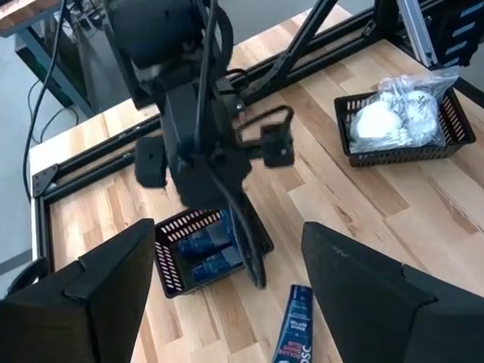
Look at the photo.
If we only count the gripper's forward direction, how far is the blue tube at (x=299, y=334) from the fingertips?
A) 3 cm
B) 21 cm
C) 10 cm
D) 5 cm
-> B)
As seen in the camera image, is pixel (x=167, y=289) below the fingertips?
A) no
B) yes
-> B)
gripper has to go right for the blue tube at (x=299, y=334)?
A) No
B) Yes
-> B)
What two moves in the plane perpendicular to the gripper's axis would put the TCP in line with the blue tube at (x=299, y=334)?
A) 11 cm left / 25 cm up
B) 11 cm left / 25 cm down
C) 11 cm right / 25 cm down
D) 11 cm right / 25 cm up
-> C)
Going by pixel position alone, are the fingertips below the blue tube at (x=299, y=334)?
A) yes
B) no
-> B)
